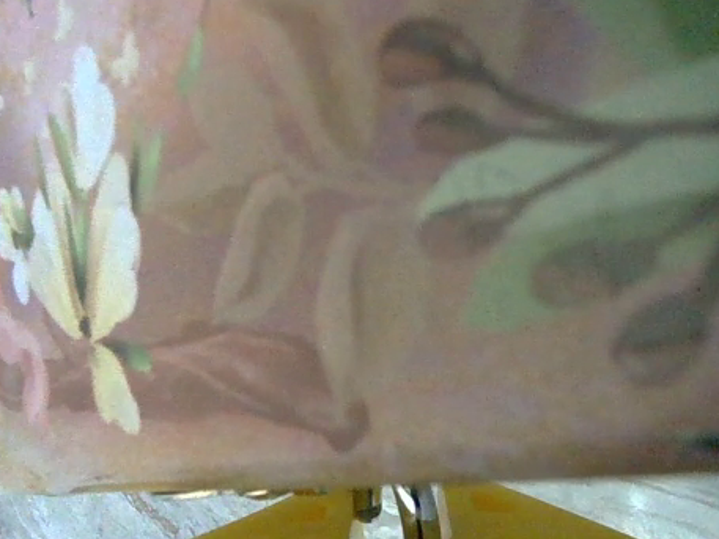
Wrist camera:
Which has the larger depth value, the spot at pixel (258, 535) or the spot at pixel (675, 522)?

The spot at pixel (675, 522).

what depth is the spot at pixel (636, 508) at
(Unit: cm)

Approx. 10.9 centimetres.

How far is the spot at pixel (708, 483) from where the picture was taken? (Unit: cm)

Approx. 9.9 centimetres.

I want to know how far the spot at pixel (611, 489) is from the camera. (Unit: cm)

Approx. 11.2 centimetres.

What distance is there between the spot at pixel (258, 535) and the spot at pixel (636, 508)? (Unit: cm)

Approx. 7.4 centimetres.

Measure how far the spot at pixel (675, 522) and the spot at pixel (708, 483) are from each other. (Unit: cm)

Approx. 1.1 centimetres.

